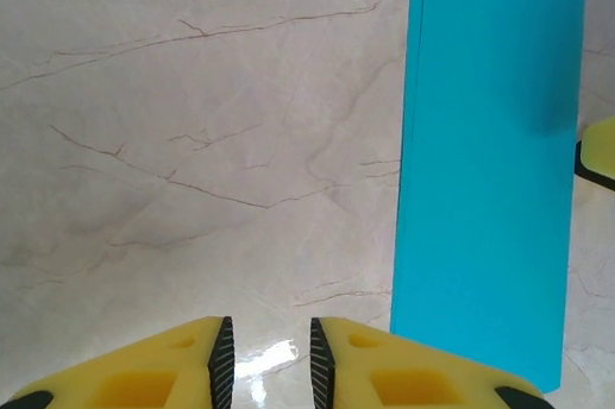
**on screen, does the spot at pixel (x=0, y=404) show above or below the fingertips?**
below

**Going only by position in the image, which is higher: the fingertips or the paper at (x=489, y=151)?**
the paper at (x=489, y=151)

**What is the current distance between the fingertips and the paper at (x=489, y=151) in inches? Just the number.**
4.9

